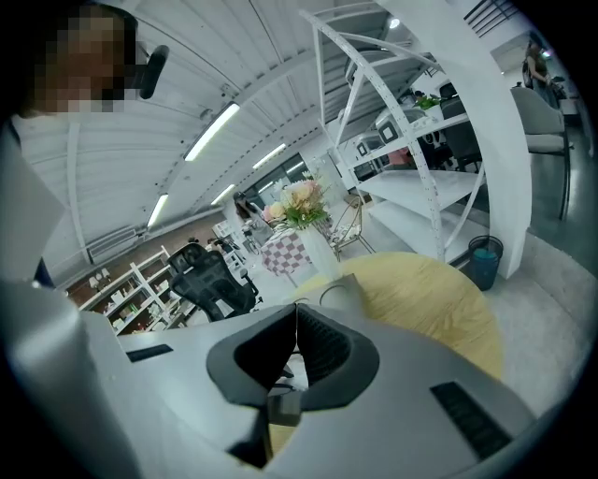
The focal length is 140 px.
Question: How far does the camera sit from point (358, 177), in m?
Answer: Roughly 4.59 metres from the viewpoint.

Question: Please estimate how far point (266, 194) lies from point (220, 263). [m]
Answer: 3.83 metres or so.

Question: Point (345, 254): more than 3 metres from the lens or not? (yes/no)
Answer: no

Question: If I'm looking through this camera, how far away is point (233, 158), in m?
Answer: It's roughly 3.40 metres from the lens.

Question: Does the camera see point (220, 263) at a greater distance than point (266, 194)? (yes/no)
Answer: no

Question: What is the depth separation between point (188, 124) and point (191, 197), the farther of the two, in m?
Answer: Close to 2.30 metres.

